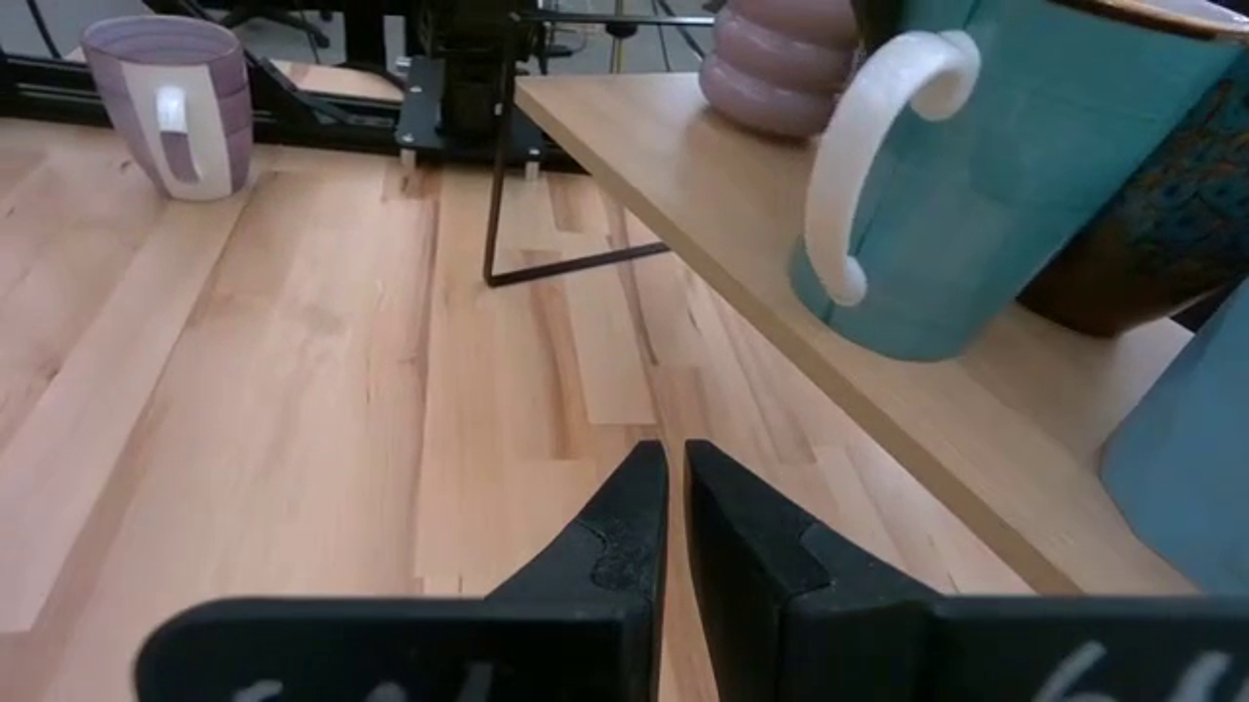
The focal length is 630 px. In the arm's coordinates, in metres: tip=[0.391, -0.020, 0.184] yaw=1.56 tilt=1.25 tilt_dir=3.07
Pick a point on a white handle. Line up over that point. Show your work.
White handle: at (922, 69)
Going straight down, the gripper lands: below the picture
Offset right in the picture ≈ 0.057 m
Offset up in the picture ≈ 0.096 m
Picture right, in the arm's axes = (cos(yaw), sin(yaw)) = (cos(1.56), sin(1.56)) = (0.011, 1.000)
Picture up, in the arm's axes = (-sin(yaw), cos(yaw)) = (-1.000, 0.011)
Move = offset right × picture right + offset up × picture up = 0.057 × (0.011, 1.000) + 0.096 × (-1.000, 0.011) = (-0.095, 0.058) m
Target = tip + move = (0.391, -0.020) + (-0.095, 0.058) = (0.296, 0.038) m
Length of the move = √((-0.095)² + 0.058²) = 0.111 m
Lined up before moving (within 0.02 m)? 0.111 ≥ 0.02, so no
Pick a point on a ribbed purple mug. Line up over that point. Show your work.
Ribbed purple mug: at (166, 65)
Going straight down, the gripper lands: below the picture
Offset right in the picture ≈ -0.280 m
Offset up in the picture ≈ 0.334 m
Picture right, in the arm's axes = (cos(yaw), sin(yaw)) = (cos(1.56), sin(1.56)) = (0.011, 1.000)
Picture up, in the arm's axes = (-sin(yaw), cos(yaw)) = (-1.000, 0.011)
Move = offset right × picture right + offset up × picture up = -0.280 × (0.011, 1.000) + 0.334 × (-1.000, 0.011) = (-0.337, -0.276) m
Target = tip + move = (0.391, -0.020) + (-0.337, -0.276) = (0.054, -0.296) m
Length of the move = √((-0.337)² + (-0.276)²) = 0.436 m
Lined up before moving (within 0.02 m)? 0.436 ≥ 0.02, so no
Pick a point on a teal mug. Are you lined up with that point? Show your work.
Teal mug: at (1047, 86)
Going straight down, the gripper lands: below the picture
Offset right in the picture ≈ 0.092 m
Offset up in the picture ≈ 0.098 m
Picture right, in the arm's axes = (cos(yaw), sin(yaw)) = (cos(1.56), sin(1.56)) = (0.011, 1.000)
Picture up, in the arm's axes = (-sin(yaw), cos(yaw)) = (-1.000, 0.011)
Move = offset right × picture right + offset up × picture up = 0.092 × (0.011, 1.000) + 0.098 × (-1.000, 0.011) = (-0.097, 0.093) m
Target = tip + move = (0.391, -0.020) + (-0.097, 0.093) = (0.294, 0.073) m
Length of the move = √((-0.097)² + 0.093²) = 0.134 m
Lined up (within 0.02 m)? 0.134 ≥ 0.02, so no
